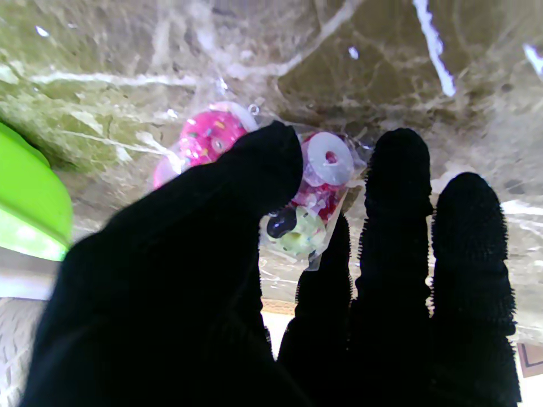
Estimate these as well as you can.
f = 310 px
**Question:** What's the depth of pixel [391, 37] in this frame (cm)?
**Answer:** Estimated at 8.0 cm.

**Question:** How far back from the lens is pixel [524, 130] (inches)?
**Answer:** Maybe 3.6 in.

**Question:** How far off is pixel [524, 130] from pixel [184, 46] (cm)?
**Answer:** Around 11.1 cm, point to point.

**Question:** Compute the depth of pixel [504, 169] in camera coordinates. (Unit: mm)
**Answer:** Looks like 106 mm.

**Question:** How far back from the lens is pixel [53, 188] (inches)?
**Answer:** Roughly 7.3 in from the viewpoint.

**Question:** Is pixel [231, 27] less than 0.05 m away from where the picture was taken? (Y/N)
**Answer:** N

